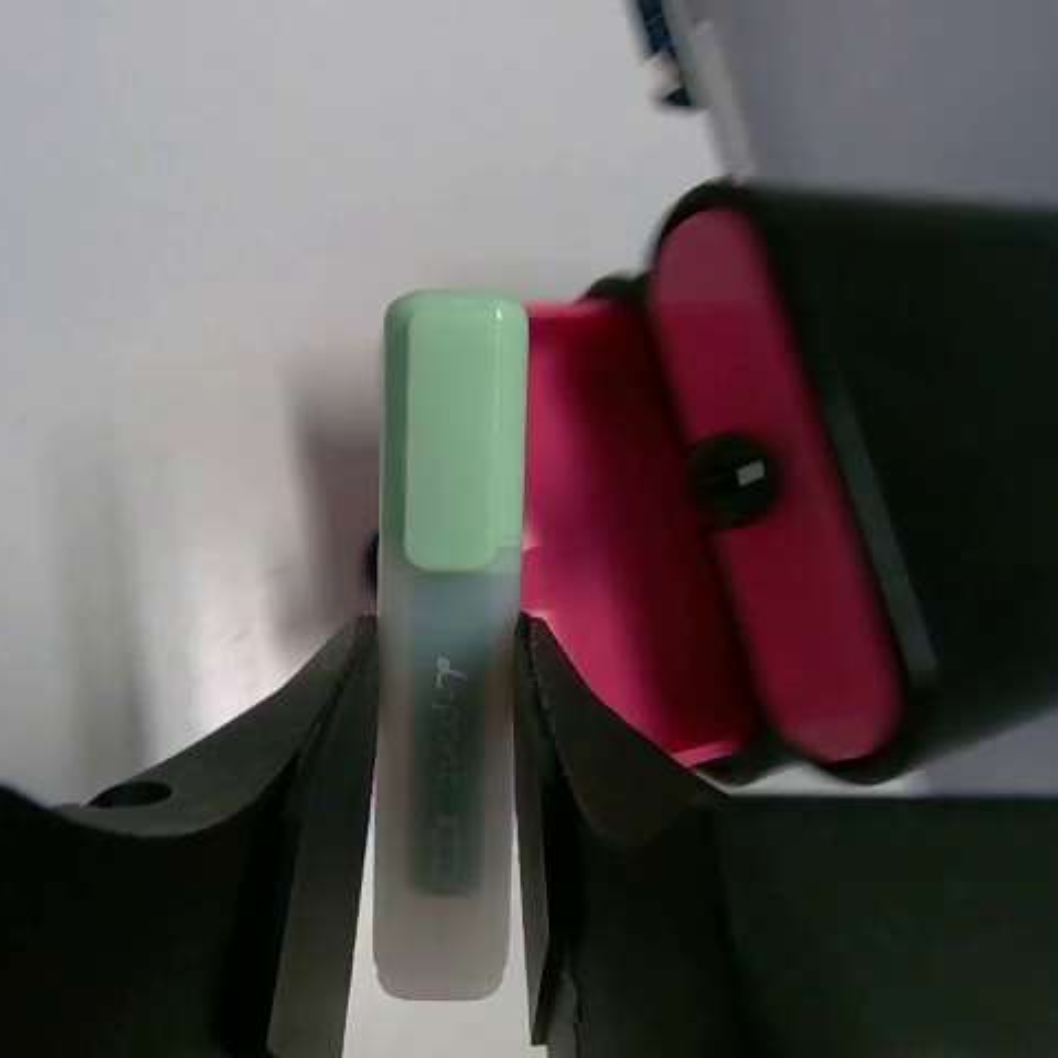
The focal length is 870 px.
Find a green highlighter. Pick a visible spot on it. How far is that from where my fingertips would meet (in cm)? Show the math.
Where the fingertips would meet: at (448, 638), depth ≈ 14.9 cm
Green highlighter: at (457, 347), depth ≈ 13.2 cm
Forward = object depth − fingertip depth = 13.2 − 14.9 = -1.7 cm
Right of the fingertips ≈ 0.2 cm
Down from the fingertips ≈ -4.6 cm
Distance = √(forward² + right² + down²) = √((-1.7)² + 0.2² + (-4.6)²) = 4.9 cm
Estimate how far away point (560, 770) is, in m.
0.08
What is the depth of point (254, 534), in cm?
34.9
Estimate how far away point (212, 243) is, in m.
0.37
